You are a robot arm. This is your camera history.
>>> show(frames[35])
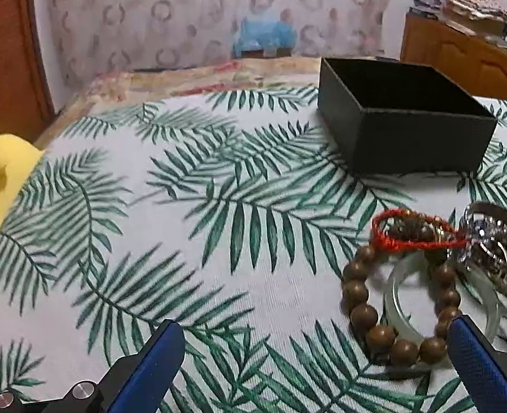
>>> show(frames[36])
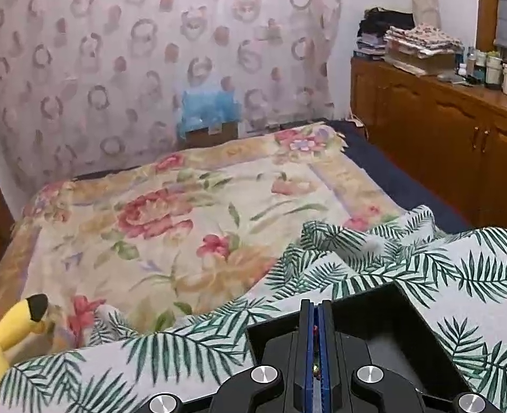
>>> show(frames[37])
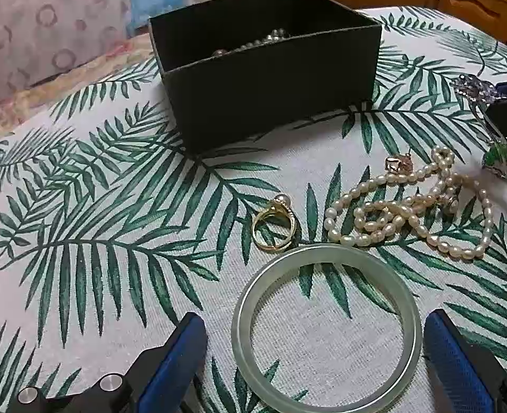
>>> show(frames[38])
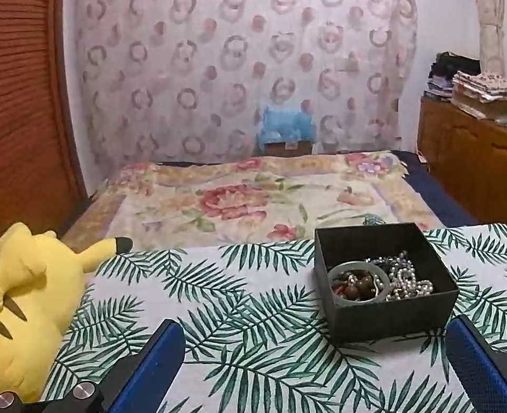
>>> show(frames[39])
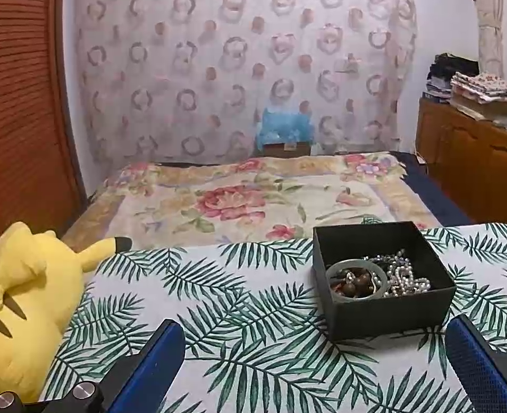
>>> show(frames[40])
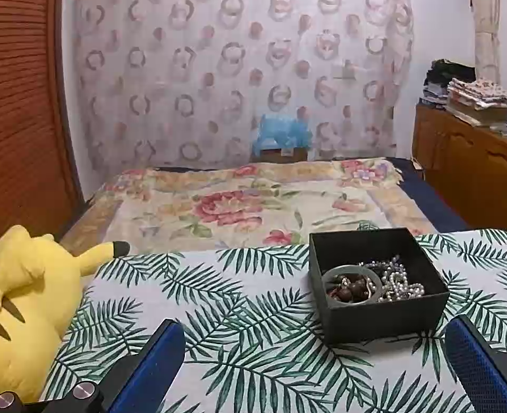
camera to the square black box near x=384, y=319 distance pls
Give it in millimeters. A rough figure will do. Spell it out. Two hundred eighty-two millimetres.
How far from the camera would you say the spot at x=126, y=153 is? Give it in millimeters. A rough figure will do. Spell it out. Two thousand one hundred seventy-nine millimetres.
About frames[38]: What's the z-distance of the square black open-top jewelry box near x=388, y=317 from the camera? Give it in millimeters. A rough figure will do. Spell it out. Two hundred seventy millimetres.
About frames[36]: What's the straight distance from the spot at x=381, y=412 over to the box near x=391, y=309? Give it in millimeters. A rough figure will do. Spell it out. Two hundred ten millimetres.
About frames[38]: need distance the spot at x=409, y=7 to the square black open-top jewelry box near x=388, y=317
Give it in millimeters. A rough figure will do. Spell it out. Two thousand two hundred forty-seven millimetres.
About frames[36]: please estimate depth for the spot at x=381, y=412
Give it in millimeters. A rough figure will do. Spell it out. Sixty millimetres.
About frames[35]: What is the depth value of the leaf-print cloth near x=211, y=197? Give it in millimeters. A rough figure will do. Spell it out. Two hundred thirty-two millimetres.
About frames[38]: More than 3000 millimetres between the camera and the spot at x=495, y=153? No.
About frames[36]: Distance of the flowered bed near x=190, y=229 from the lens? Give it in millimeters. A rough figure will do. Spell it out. Nine hundred twenty-four millimetres.
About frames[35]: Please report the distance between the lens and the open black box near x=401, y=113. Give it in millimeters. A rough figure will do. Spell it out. Two hundred four millimetres.
